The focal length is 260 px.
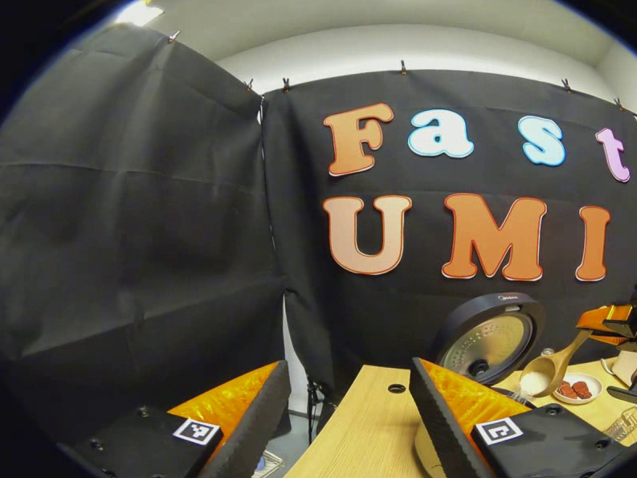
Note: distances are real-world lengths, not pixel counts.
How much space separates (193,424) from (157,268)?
614 millimetres

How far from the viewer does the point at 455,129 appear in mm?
754

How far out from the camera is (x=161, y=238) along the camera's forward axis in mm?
581

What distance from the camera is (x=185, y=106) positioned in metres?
0.65

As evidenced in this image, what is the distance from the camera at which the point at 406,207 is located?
834 mm

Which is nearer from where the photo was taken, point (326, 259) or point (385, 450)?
point (385, 450)

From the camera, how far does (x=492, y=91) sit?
67.6 cm

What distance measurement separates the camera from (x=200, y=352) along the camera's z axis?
0.62 m

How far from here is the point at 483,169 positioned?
2.345 ft

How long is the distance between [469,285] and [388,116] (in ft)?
2.52

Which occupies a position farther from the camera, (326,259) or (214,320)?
(326,259)

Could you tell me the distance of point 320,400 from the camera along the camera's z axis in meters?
1.10

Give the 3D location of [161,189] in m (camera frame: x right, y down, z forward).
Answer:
(-0.428, -0.159, 0.590)

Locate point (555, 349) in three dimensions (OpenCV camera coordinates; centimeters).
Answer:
(87.4, 45.1, 55.6)

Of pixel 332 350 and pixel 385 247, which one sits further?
pixel 332 350

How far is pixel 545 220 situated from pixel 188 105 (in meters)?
1.27

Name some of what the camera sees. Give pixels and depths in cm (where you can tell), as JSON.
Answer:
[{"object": "wooden spoon", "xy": [547, 371]}, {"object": "rice cooker", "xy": [487, 340], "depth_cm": 34.1}]

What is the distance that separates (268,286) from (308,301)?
0.649ft
